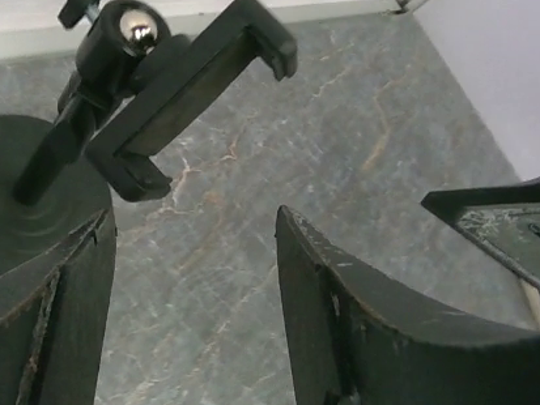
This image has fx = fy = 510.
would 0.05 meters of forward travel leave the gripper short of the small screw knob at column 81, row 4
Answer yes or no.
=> yes
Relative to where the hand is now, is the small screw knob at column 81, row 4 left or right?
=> left
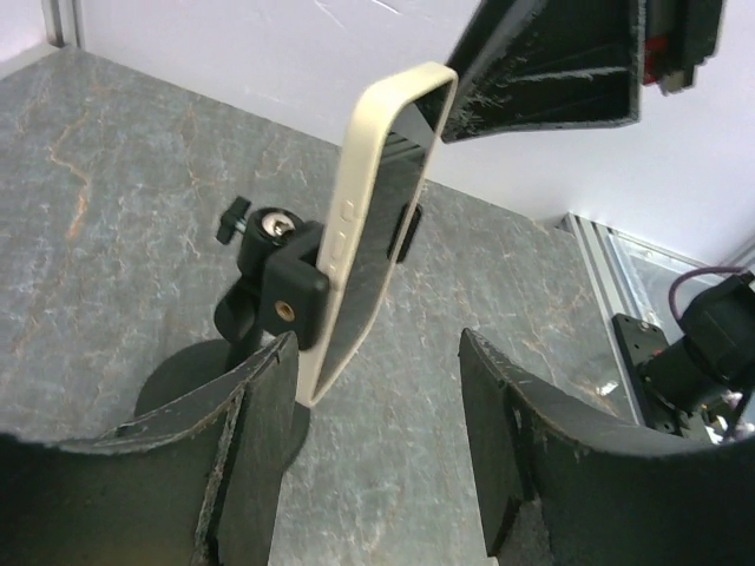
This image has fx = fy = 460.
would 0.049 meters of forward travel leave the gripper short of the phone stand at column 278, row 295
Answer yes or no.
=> no
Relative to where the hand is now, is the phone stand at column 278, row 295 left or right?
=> left
